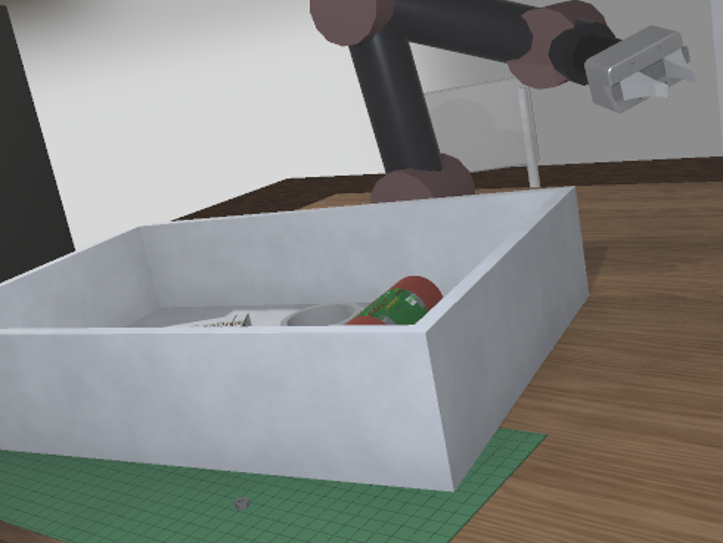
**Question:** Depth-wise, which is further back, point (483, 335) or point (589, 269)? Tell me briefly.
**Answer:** Point (589, 269) is deeper.

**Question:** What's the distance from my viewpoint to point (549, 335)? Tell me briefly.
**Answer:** About 836 mm from the camera.

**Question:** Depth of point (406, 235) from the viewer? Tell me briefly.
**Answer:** About 1023 mm.

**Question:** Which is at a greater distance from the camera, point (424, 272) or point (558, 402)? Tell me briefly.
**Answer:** Farther: point (424, 272)

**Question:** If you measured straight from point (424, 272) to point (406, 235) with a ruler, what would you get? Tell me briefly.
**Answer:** Roughly 47 mm.

